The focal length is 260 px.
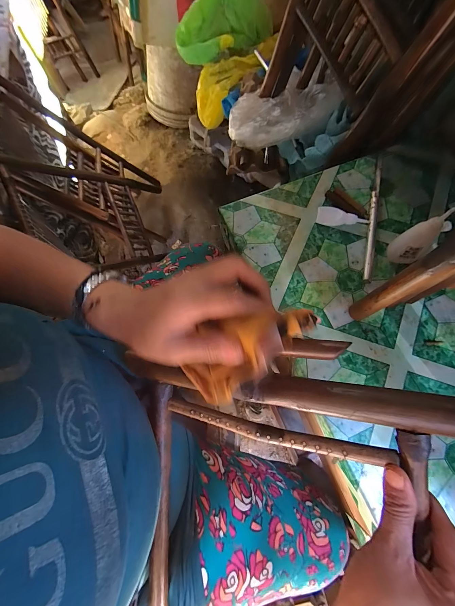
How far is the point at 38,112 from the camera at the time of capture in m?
0.70

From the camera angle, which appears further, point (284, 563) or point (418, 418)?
point (284, 563)

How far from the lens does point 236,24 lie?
70.9 cm

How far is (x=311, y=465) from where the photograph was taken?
29.46 inches

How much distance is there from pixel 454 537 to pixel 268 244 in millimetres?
353

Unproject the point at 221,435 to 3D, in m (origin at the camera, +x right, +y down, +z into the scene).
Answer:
(-0.012, 0.250, 0.495)

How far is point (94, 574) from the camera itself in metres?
0.16

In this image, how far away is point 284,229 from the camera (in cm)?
41.5

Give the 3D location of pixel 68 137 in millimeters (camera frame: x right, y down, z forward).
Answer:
(-473, -493, 783)

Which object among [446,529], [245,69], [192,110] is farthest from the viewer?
[192,110]

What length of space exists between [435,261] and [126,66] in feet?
6.85

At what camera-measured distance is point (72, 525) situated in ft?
0.54

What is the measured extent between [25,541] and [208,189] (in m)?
1.13

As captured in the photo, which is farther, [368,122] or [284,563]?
[368,122]

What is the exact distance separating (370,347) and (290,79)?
62.2 centimetres

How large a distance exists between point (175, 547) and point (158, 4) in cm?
131.1

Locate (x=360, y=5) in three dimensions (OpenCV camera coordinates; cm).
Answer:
(19.1, -42.8, 37.8)

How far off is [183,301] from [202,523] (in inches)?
12.89

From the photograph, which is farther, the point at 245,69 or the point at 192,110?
the point at 192,110

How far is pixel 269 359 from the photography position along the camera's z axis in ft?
0.60

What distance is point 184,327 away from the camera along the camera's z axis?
20.9 cm

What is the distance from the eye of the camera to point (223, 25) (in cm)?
71.4

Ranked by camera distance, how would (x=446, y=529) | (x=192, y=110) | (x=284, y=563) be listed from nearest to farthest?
(x=446, y=529)
(x=284, y=563)
(x=192, y=110)
